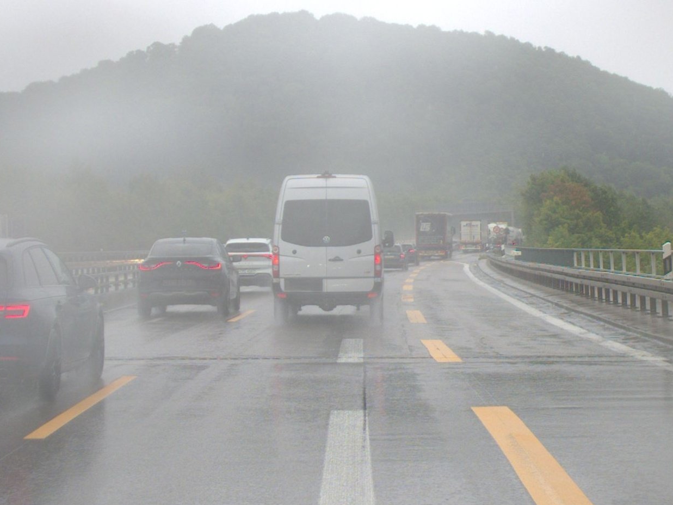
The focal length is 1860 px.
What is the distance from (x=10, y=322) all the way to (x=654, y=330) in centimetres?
935

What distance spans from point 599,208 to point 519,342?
5.97 ft

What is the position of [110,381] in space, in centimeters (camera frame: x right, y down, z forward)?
(-205, 116, 1689)

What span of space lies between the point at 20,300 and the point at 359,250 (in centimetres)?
1749

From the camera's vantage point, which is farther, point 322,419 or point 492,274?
point 322,419

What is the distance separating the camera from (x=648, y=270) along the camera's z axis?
852 inches

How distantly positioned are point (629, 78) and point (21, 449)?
9754 millimetres

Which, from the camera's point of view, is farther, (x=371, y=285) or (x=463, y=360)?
(x=371, y=285)

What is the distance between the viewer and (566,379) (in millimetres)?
21761

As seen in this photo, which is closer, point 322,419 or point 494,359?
point 494,359

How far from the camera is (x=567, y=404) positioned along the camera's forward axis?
2172 centimetres

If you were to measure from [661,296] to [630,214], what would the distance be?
3.33 feet

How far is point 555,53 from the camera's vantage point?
21806 mm

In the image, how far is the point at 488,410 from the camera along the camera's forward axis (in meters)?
15.0

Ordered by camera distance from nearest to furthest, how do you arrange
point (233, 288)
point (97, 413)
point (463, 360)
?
point (97, 413)
point (463, 360)
point (233, 288)

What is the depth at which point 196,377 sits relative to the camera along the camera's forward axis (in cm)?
3565

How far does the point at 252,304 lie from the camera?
3197 cm

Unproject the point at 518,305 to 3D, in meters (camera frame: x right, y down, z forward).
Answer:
(2.15, 0.61, 21.99)

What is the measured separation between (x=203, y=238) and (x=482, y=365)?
35.5 ft

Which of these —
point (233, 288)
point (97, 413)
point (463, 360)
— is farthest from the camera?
point (233, 288)

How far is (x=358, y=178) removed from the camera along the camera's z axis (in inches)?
1265

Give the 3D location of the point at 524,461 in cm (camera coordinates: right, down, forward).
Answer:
(121, 133, 1196)

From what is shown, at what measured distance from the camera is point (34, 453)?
1475 cm
